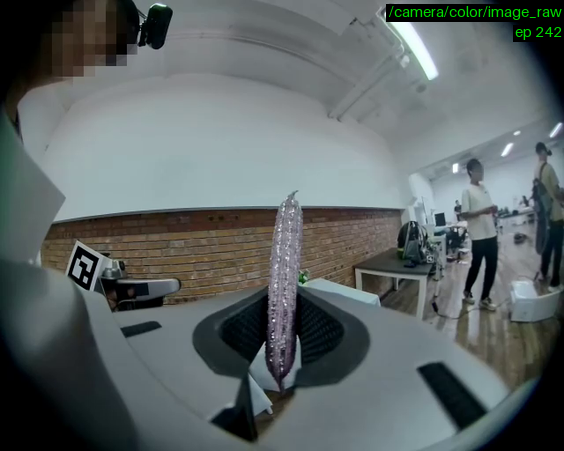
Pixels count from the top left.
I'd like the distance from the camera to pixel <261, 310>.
Maybe 8.2 cm.

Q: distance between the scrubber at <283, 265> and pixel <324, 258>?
Roughly 129.1 cm in a straight line.

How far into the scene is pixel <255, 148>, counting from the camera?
It's about 100.2 cm away.

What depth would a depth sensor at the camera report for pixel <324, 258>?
I'd say 126.8 cm.

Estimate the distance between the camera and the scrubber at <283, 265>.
That's 8.8 cm.

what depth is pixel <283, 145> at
About 112.2 cm from the camera.

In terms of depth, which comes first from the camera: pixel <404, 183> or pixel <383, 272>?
Pixel <383, 272> is the nearer one.

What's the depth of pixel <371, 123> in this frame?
Close to 189.5 cm.

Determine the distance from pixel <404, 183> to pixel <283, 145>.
roughly 268.3 cm

